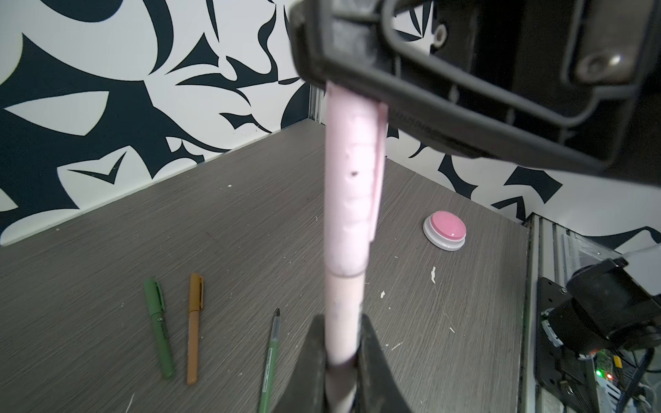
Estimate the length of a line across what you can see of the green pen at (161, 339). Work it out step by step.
True span ≈ 13.4 cm
Edges: (150, 278), (169, 378)
Span in pixels = √((169 − 150)² + (378 − 278)²) = 102 px
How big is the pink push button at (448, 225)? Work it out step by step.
True span ≈ 7.9 cm
Edges: (435, 245), (456, 215)
Span in pixels = √((456 − 435)² + (245 − 215)²) = 37 px
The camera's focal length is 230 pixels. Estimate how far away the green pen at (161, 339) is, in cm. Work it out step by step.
Depth = focal length × true span / span in pixels = 230 × 13.4 / 102 = 30.2 cm
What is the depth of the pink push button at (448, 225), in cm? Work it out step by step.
Depth = focal length × true span / span in pixels = 230 × 7.9 / 37 = 49.1 cm
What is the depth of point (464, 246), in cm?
48.7
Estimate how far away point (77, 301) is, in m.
0.315
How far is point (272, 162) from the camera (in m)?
0.609
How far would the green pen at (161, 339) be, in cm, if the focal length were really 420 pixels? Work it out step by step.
Depth = focal length × true span / span in pixels = 420 × 13.4 / 102 = 55.2 cm
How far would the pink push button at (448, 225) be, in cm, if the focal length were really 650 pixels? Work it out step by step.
Depth = focal length × true span / span in pixels = 650 × 7.9 / 37 = 138.8 cm
